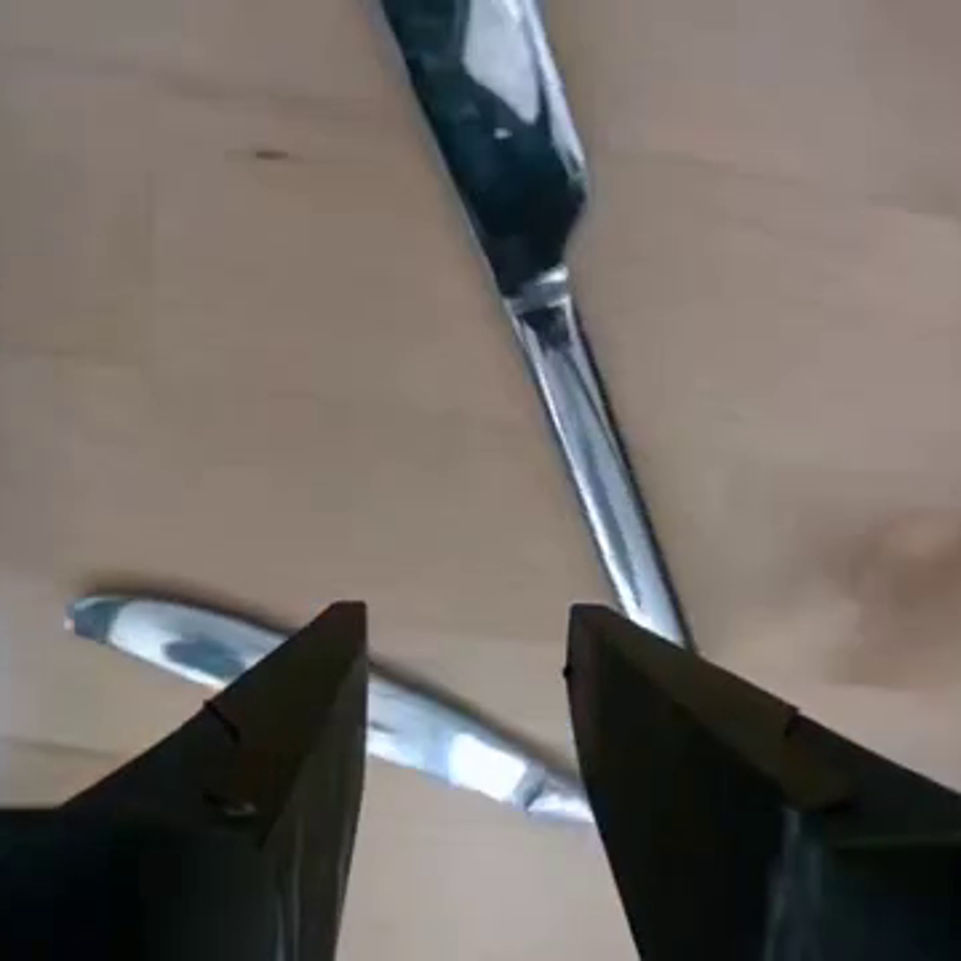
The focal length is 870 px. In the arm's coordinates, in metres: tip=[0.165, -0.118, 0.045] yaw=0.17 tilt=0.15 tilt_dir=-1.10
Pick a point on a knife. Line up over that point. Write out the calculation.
Knife: pixel (553, 294)
Where the gripper would land: (403, 452)
Gap right in the image: about 0.024 m
Gap up in the image: about 0.029 m
Image right, in the arm's axes = (cos(yaw), sin(yaw)) = (cos(0.17), sin(0.17)) = (0.986, 0.169)
Image up, in the arm's axes = (-sin(yaw), cos(yaw)) = (-0.169, 0.986)
Move = gap right * image right + gap up * image up = 0.024 * (0.986, 0.169) + 0.029 * (-0.169, 0.986) = (0.019, 0.033) m
Goal = tip + move = (0.165, -0.118) + (0.019, 0.033) = (0.184, -0.085) m
Distance to move = sqrt(0.019^2 + 0.033^2) = 0.038 m
Lined up before moving (within 0.02 m)? 0.038 >= 0.02, so no
